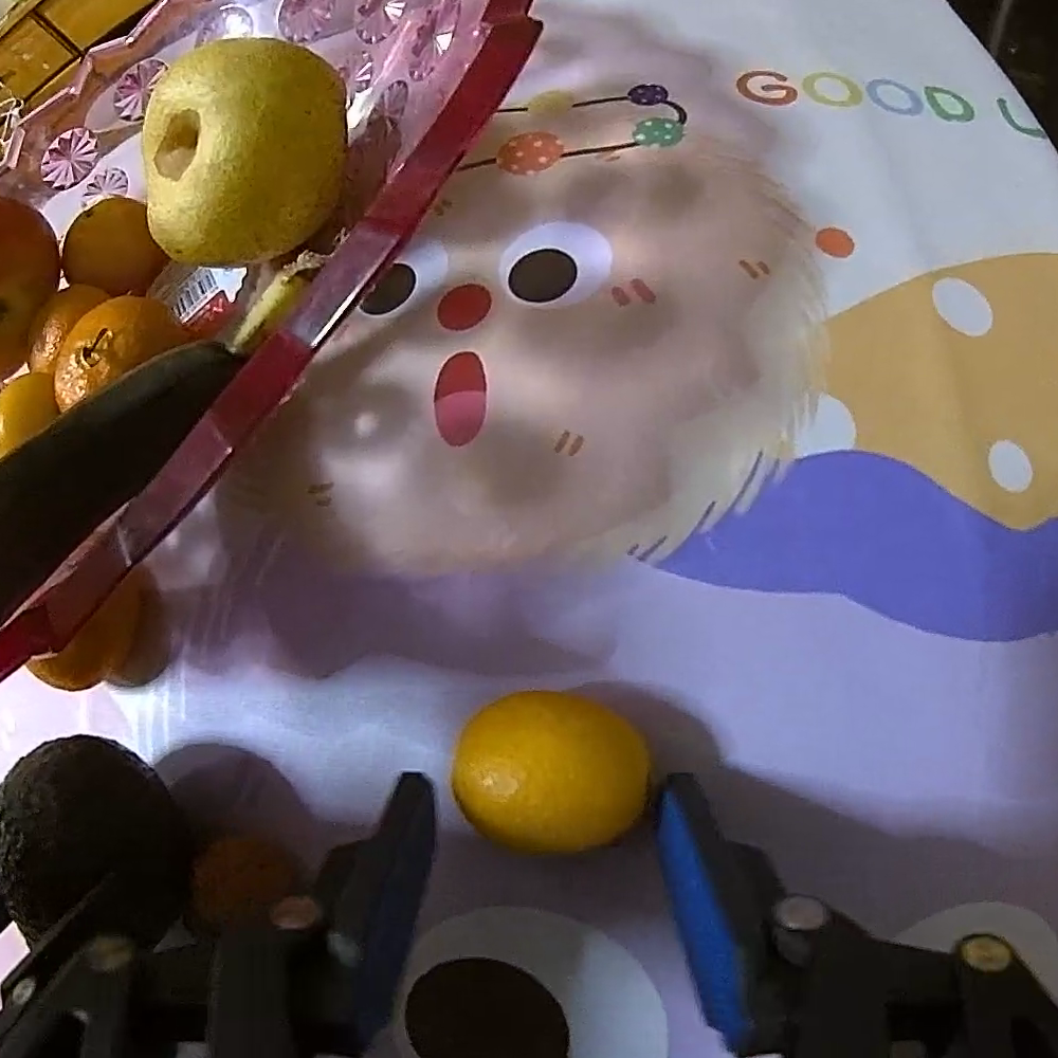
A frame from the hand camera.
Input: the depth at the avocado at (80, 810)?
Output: 11.2 cm from the camera.
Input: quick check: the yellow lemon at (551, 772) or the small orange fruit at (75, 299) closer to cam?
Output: The yellow lemon is nearer.
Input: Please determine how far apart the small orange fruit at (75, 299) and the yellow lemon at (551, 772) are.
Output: 20.8 cm or so.
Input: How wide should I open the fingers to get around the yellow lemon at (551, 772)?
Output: Roughly 3.5 cm.
